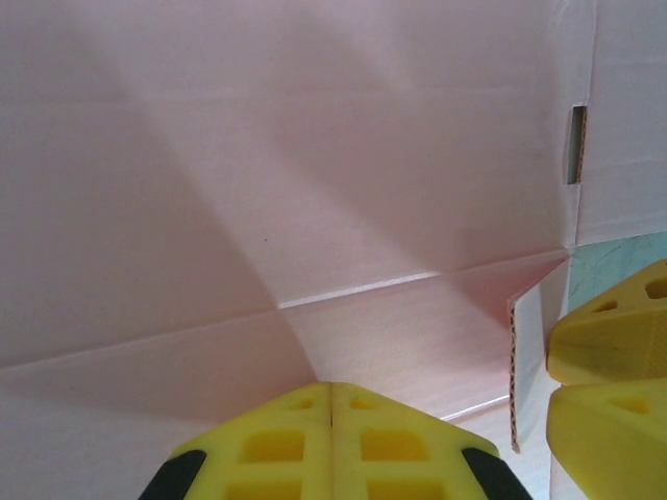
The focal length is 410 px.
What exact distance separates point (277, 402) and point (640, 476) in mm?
62

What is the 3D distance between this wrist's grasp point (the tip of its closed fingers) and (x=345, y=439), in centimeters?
2.7

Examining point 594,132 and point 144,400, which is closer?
point 144,400

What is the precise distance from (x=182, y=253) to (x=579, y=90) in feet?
0.358

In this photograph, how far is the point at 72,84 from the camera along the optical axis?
69 mm

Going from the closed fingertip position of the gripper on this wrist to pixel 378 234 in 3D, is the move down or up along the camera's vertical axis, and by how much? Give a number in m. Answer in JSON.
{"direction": "up", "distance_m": 0.039}

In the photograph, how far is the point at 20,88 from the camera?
2.62 inches

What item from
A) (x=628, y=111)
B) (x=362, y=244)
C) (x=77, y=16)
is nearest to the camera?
(x=77, y=16)

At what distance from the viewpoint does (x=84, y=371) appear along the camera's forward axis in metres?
0.078

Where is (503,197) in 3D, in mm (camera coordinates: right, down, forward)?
(46, -14, 106)

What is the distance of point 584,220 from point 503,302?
1.38 inches

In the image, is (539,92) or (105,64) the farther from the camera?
(539,92)

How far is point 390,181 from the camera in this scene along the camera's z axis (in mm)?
94

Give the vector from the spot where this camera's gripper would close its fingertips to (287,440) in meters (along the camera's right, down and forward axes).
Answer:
(-0.008, -0.002, -0.022)

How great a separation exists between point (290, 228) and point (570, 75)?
0.085m

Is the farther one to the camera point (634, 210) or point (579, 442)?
point (634, 210)

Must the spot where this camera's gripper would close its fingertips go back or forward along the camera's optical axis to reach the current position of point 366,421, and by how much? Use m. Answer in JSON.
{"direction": "back", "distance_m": 0.021}

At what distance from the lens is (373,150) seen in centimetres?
9.1

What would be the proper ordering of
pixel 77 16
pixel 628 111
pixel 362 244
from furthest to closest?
1. pixel 628 111
2. pixel 362 244
3. pixel 77 16

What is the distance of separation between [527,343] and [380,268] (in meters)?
0.050

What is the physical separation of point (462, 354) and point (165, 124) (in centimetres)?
9.1

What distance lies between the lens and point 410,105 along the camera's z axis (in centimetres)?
9.2

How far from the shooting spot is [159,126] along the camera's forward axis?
75mm

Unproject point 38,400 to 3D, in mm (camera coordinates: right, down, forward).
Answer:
(-54, 28, 76)

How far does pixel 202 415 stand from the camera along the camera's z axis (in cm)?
8.8

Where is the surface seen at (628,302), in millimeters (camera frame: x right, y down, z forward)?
(74, 13, 100)

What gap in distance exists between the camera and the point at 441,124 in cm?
9.5
